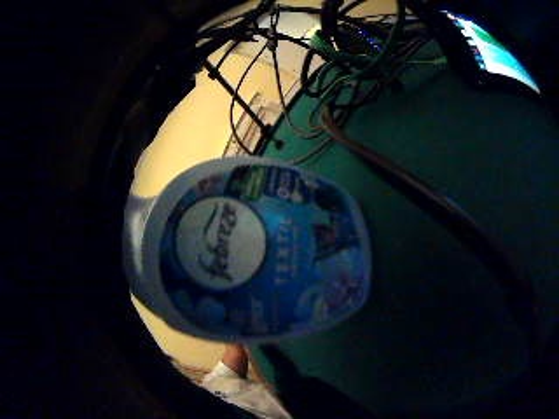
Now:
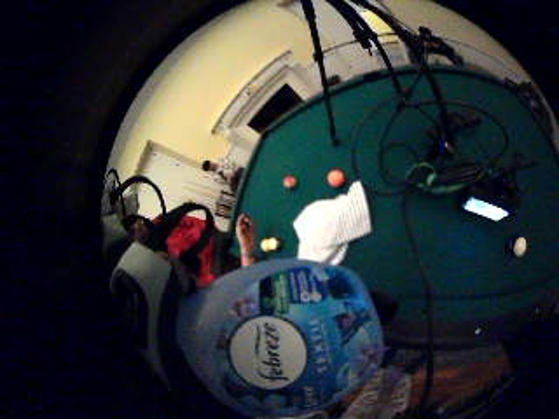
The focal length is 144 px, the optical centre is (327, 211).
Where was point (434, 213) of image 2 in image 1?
[415, 139]
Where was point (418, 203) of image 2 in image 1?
[368, 141]
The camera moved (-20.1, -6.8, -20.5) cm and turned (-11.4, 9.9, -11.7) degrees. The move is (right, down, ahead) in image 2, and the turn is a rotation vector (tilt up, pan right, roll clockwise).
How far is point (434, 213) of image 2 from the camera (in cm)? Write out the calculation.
Match in image 1: (415, 139)
Lens distortion: too large to triangulate
Depth ≈ 29.6 cm
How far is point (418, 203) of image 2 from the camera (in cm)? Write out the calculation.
Match in image 1: (368, 141)
Lens distortion: too large to triangulate
Depth ≈ 32.8 cm
